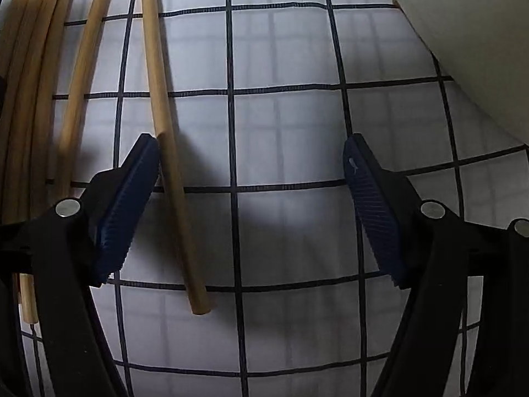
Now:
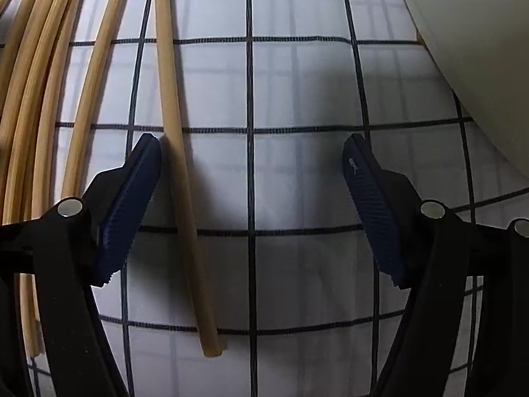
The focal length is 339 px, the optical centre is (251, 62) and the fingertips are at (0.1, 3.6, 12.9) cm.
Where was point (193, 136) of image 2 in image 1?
[178, 99]
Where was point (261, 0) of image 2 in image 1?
out of view
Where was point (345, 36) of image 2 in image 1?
[321, 2]
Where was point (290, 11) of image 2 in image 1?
out of view
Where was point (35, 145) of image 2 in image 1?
[33, 119]
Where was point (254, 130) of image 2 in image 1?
[234, 91]
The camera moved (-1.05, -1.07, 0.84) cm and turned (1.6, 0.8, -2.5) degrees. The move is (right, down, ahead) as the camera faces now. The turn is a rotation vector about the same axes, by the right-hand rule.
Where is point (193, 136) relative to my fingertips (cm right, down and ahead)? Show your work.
Same point in image 1: (178, 99)
Lens distortion: small
Without the rotation = (178, 99) rotated by (-1.6, -0.8, 2.5) degrees = (171, 105)
Shift in y = 105 - 136 = -31 px
Pixels from centre = 105 - 62 = 43 px
Depth = (focal length * move down - pixels from centre * move ahead) / shift = (339 * (-1.07) - 43 * 0.84) / (-31) = (-362.73 - 36.12) / (-31) = -398.85 / (-31) = 12.9 cm
Right of the camera = (x - centre x) * depth / focal length = (193 - 251) * 12.9 / 339 = -2.2 cm
Down from the camera = (y - centre y) * depth / focal length = (136 - 62) * 12.9 / 339 = 2.8 cm
From the fingertips = (right, down, depth) - fingertips = (-2.2, 2.8, 12.9) - (0.1, 3.6, 12.9) = (-2.3, -0.8, 0.0) cm
Is that point where the fingertips would close? maybe
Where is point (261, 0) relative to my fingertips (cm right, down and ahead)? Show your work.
Same point in image 1: out of view, so can't triangulate
Depth by eye ≈ 15.2 cm
Right of the camera = (x - centre x) * depth / focal length = (261 - 251) * 15.2 / 339 = 0.4 cm
Down from the camera = (y - centre y) * depth / focal length = (0 - 62) * 15.2 / 339 = -2.8 cm
From the fingertips = (right, down, depth) - fingertips = (0.4, -2.8, 15.2) - (0.1, 3.6, 12.9) = (0.3, -6.4, 2.3) cm
Is that point where the fingertips would close? no
